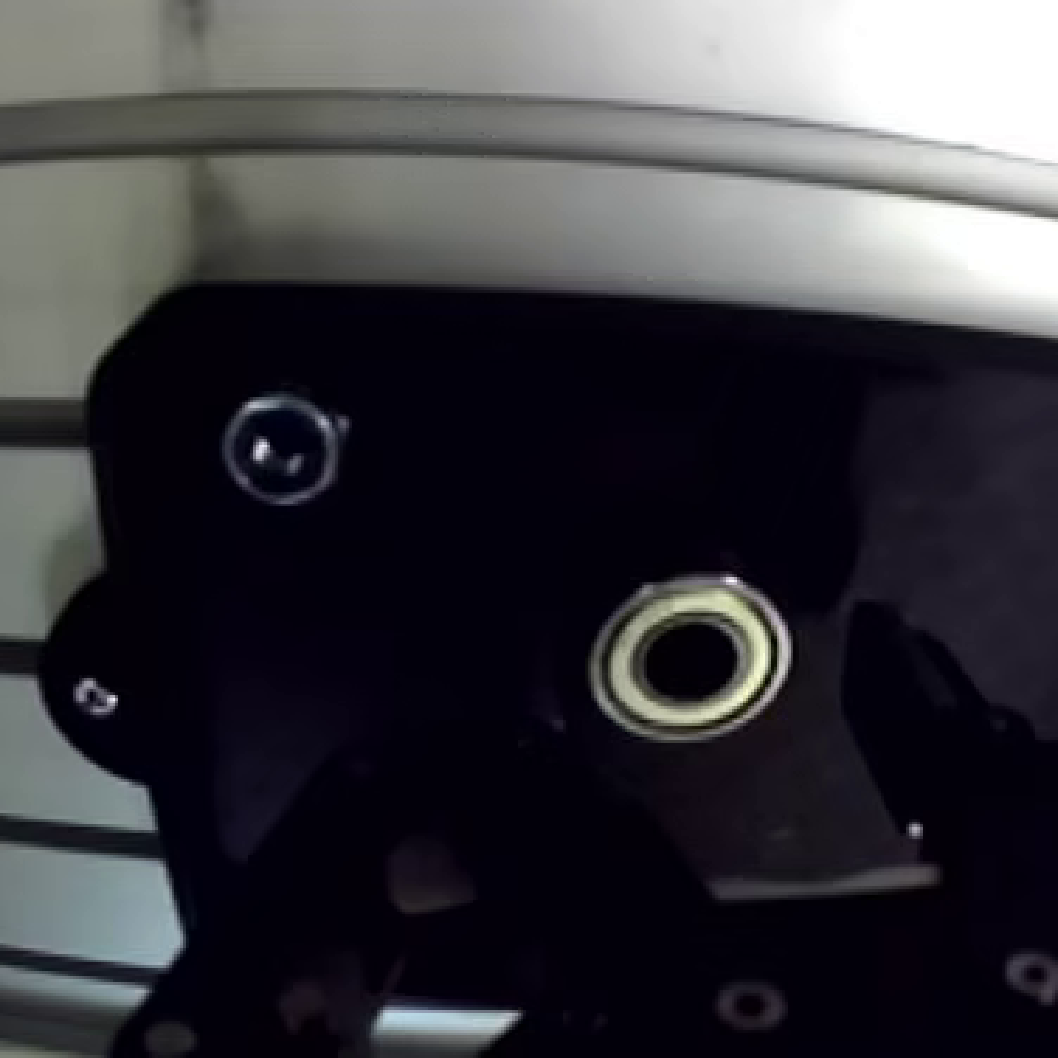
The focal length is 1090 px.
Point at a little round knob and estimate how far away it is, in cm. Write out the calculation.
Position in the image: (282, 445)
Opposite edges: (222, 438), (338, 461)
Size in the image = sqrt((338 - 222)^2 + (461 - 438)^2) = 118 px
Actual size ≈ 1.8 cm
Distance = focal length * actual size / size in the image = 1090 * 1.8 / 118 = 16.6 cm
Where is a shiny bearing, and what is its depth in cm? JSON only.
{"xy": [693, 659], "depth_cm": 18.1}
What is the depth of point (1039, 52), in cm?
14.2
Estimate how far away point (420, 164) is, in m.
0.152
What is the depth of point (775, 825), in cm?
20.7
